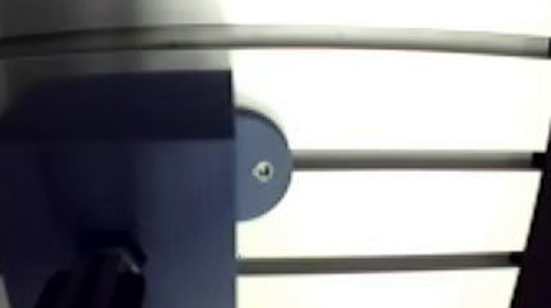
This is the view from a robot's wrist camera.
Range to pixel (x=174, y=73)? 22.7 cm.
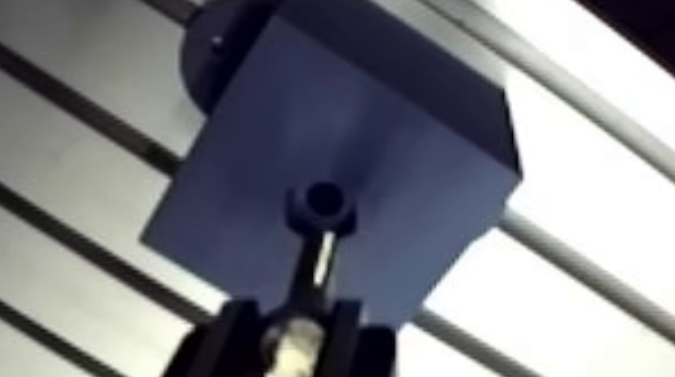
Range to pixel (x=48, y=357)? 34.6 cm.
